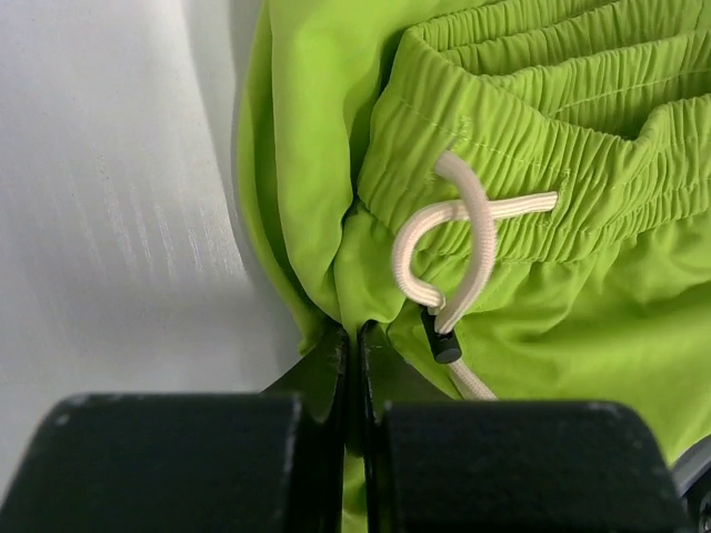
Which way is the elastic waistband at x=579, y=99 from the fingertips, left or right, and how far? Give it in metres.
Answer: right by 0.075 m
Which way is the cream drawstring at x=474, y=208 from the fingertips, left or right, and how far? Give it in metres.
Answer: right by 0.033 m
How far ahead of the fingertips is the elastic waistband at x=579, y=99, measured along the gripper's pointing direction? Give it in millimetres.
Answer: 48 mm
